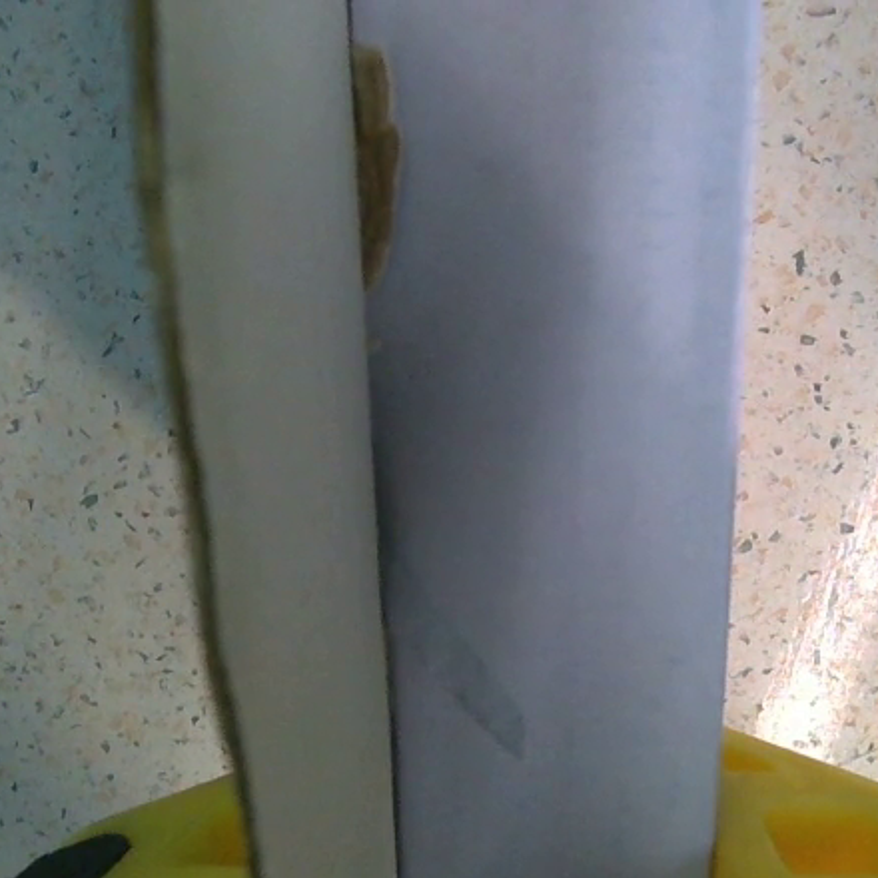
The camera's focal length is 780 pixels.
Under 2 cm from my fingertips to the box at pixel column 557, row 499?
no
